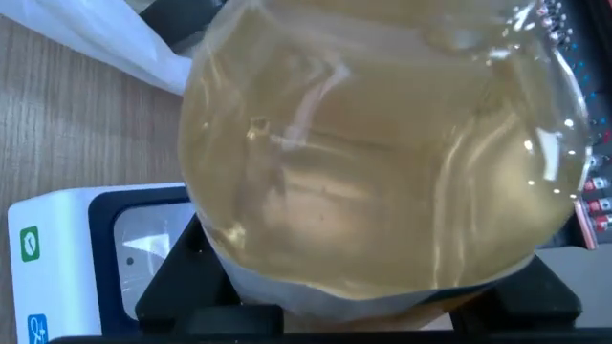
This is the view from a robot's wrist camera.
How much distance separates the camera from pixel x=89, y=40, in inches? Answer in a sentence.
In camera coordinates, pixel x=89, y=40 has a depth of 8.8 inches.
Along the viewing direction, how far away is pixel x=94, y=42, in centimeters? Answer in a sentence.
Pixel x=94, y=42 appears at a camera distance of 22.4 centimeters.
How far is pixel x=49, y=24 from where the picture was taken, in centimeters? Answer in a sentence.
Pixel x=49, y=24 lies at roughly 20.9 centimeters from the camera.
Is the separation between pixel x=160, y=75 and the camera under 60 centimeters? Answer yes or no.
yes
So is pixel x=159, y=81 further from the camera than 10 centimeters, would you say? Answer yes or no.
yes
